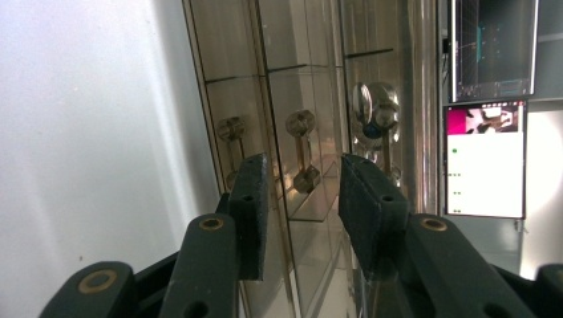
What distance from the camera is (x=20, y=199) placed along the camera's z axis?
0.258ft

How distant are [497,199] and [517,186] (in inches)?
5.54

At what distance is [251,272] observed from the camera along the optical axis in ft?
0.25

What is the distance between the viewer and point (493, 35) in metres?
1.67

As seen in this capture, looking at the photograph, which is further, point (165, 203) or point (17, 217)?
point (165, 203)

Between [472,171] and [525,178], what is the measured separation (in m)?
0.28

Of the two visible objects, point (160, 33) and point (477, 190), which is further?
point (477, 190)

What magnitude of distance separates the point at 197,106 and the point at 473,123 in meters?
2.15

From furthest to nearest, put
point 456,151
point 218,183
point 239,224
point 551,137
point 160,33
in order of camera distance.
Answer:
point 551,137 → point 456,151 → point 218,183 → point 160,33 → point 239,224

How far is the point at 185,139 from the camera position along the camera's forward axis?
0.14 metres

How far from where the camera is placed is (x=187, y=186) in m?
0.14

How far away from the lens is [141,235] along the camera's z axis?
0.370 ft

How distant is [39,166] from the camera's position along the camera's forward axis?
0.08 m

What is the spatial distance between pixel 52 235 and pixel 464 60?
7.097 feet

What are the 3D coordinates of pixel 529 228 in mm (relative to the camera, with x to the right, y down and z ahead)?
(2181, 616, 2518)

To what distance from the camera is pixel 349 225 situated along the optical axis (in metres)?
0.09

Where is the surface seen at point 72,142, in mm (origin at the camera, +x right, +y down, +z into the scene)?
(-66, -5, 91)

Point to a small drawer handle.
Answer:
(302, 151)
